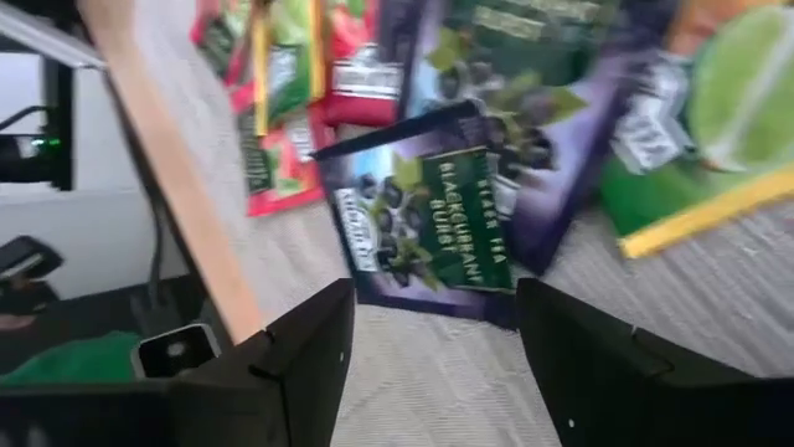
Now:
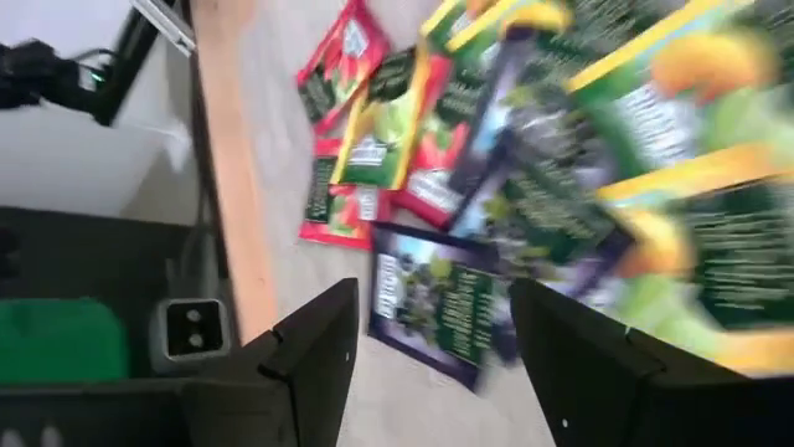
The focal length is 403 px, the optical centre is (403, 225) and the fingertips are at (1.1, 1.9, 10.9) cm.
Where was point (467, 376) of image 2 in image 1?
[493, 310]
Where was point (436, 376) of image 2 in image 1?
[451, 327]
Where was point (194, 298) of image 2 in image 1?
[172, 329]
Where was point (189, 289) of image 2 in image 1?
[165, 322]
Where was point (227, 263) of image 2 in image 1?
[203, 282]
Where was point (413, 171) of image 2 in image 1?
[334, 65]
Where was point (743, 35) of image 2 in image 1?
out of view
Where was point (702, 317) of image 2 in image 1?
out of view
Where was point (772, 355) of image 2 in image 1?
out of view
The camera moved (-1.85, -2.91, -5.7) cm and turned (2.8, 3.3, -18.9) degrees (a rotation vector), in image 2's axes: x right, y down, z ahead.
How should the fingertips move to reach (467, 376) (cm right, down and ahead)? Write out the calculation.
Same point in image 1: (493, 310)
Lens distortion: small
Without the rotation = (493, 310) rotated by (-2.8, -3.3, 18.9) degrees = (435, 351)
Disparity in x = 435 - 467 = -32 px
Pixels from centre = 435 - 403 = 32 px
Depth = (focal length * move right - pixels from centre * move ahead) / disparity = (403 * (-1.85) - 32 * (-5.7)) / (-32) = (-745.55 - (-182.4)) / (-32) = -563.15 / (-32) = 17.6 cm
Right of the camera = (x - centre x) * depth / focal length = (467 - 403) * 17.6 / 403 = 2.8 cm
Down from the camera = (y - centre y) * depth / focal length = (376 - 225) * 17.6 / 403 = 6.6 cm
Offset = (right, down, depth) - fingertips = (2.8, 6.6, 17.6) - (1.1, 1.9, 10.9) = (1.7, 4.7, 6.7) cm
Between the fingers? no
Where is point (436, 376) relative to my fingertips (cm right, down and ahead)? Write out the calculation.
Same point in image 1: (451, 327)
Lens distortion: small
Without the rotation = (451, 327) rotated by (-2.8, -3.3, 18.9) degrees = (389, 354)
Disparity in x = 389 - 436 = -47 px
Pixels from centre = 389 - 403 = -14 px
Depth = (focal length * move right - pixels from centre * move ahead) / disparity = (403 * (-1.85) - (-14) * (-5.7)) / (-47) = (-745.55 - 79.8) / (-47) = -825.35 / (-47) = 17.6 cm
Right of the camera = (x - centre x) * depth / focal length = (436 - 403) * 17.6 / 403 = 1.4 cm
Down from the camera = (y - centre y) * depth / focal length = (376 - 225) * 17.6 / 403 = 6.6 cm
Offset = (right, down, depth) - fingertips = (1.4, 6.6, 17.6) - (1.1, 1.9, 10.9) = (0.3, 4.7, 6.7) cm
Between the fingers? no
